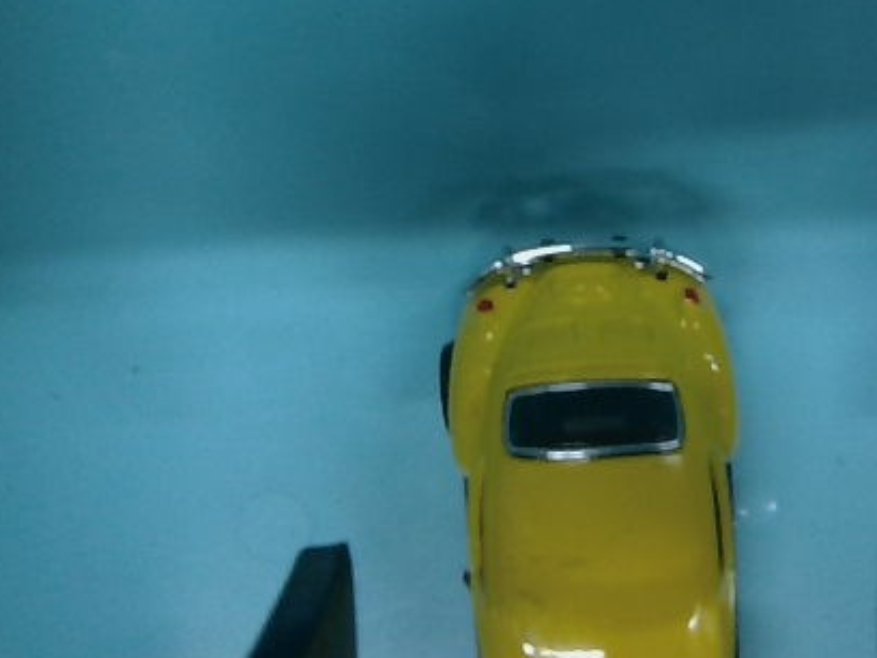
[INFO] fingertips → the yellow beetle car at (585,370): 4.0 centimeters.
